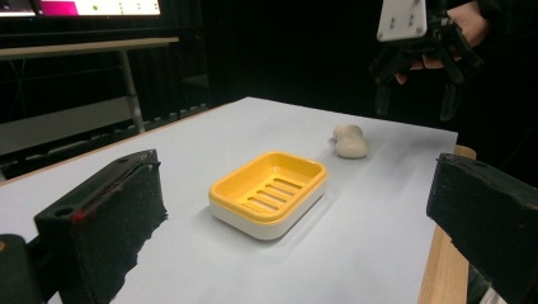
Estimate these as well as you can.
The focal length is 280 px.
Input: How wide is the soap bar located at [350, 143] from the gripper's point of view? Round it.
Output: 5 cm
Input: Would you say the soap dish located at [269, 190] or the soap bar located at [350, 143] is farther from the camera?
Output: the soap bar
